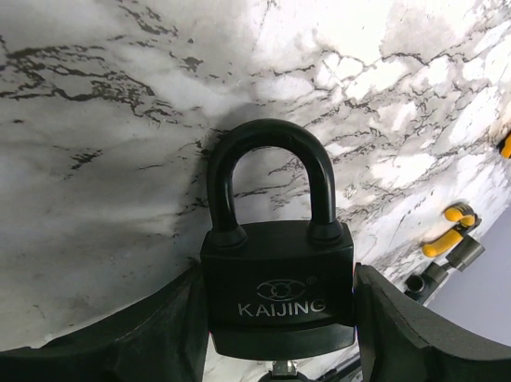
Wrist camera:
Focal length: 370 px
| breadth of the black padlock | 5.0 cm |
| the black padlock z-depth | 12.1 cm |
